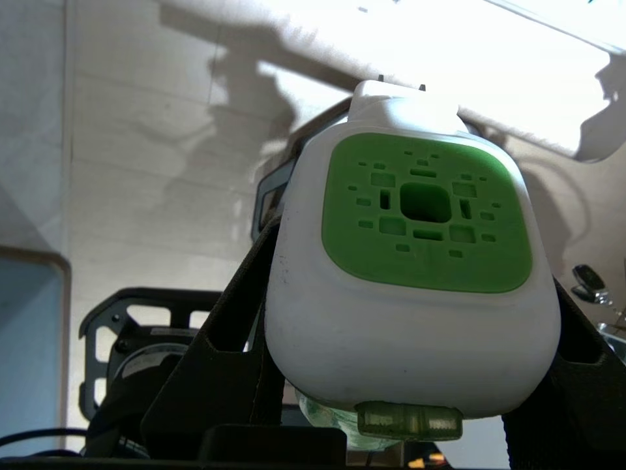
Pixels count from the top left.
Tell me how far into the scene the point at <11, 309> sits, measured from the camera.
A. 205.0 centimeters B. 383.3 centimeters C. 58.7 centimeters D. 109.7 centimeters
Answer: D
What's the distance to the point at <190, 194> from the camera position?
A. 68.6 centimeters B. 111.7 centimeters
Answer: B
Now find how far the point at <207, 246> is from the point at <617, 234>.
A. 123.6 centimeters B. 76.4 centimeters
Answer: A
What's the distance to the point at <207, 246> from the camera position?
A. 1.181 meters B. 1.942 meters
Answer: A
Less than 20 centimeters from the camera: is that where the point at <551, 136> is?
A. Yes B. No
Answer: B
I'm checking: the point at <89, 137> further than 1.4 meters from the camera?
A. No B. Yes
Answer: A
